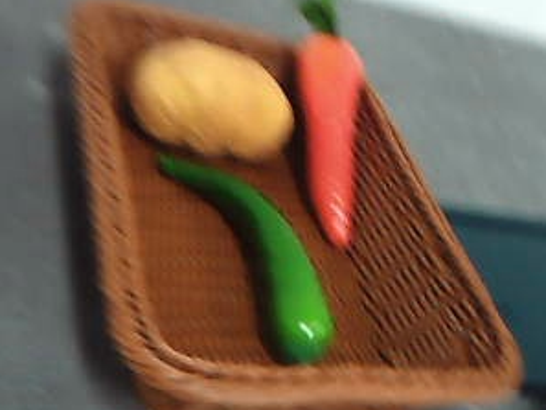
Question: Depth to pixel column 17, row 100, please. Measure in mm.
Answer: 507mm

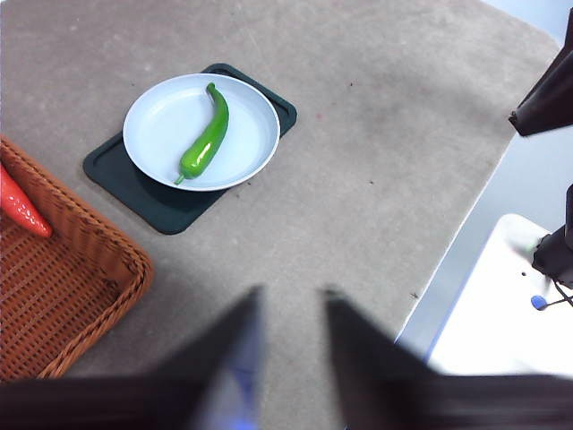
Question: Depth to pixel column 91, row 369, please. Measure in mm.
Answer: 408mm

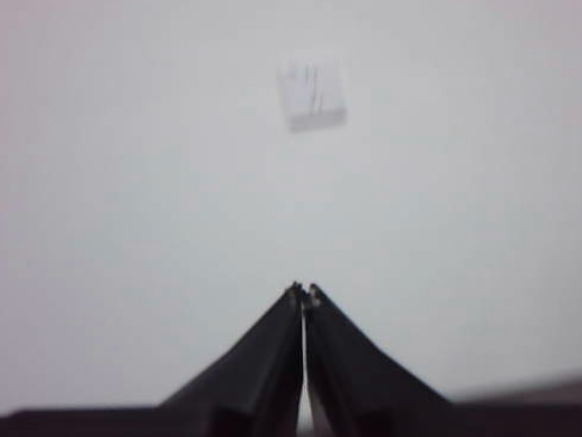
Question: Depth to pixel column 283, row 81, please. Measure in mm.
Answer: 753mm

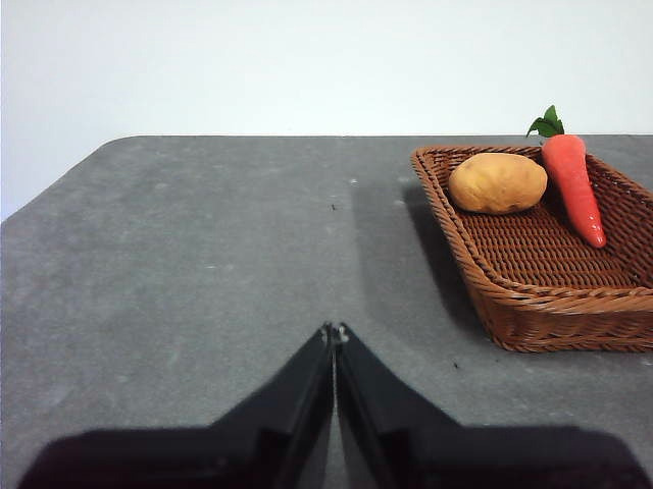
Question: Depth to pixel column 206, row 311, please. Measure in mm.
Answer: 354mm

